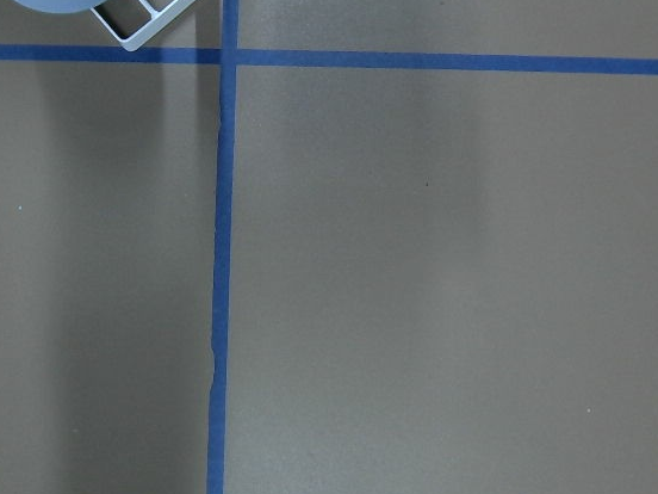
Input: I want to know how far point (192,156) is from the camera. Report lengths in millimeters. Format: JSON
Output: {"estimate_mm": 340}
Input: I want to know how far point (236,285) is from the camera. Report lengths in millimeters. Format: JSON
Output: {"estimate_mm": 339}
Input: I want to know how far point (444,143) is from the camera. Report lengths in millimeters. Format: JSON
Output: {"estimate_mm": 348}
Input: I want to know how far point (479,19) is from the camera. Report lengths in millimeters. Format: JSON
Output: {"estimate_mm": 351}
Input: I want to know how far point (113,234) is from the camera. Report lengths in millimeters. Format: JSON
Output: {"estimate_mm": 336}
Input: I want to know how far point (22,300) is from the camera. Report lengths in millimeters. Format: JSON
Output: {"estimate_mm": 332}
